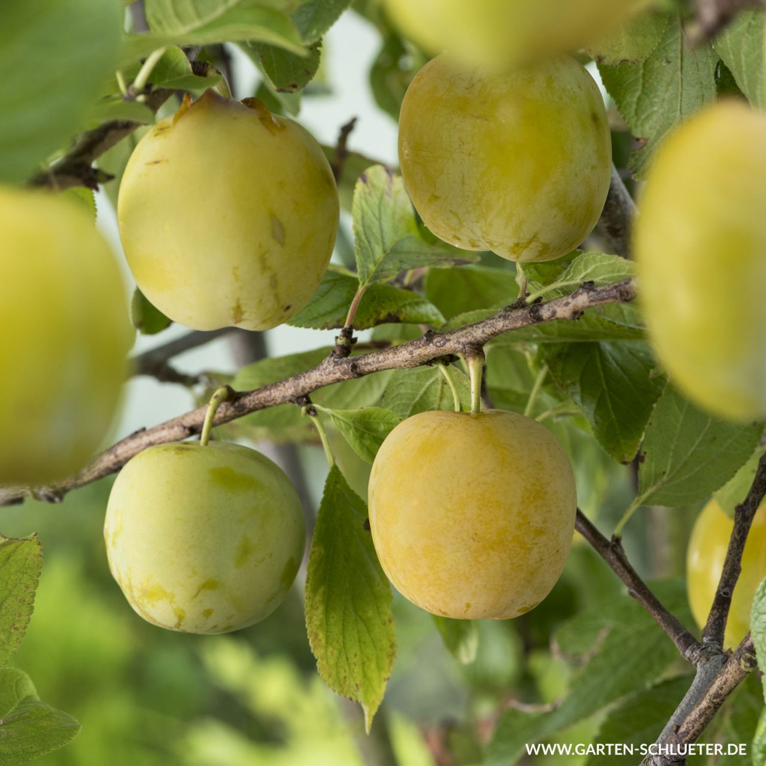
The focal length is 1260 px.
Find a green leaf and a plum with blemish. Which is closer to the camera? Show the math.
Green leaf: at (349, 601), depth ~ 27.2 cm
Plum with blemish: at (227, 215), depth ~ 21.8 cm
Comparison: 21.8 < 27.2
Answer: plum with blemish
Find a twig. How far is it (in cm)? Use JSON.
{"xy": [639, 588], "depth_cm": 26.8}
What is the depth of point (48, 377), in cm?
17.0
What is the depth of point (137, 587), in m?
0.25
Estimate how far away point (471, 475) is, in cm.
22.5
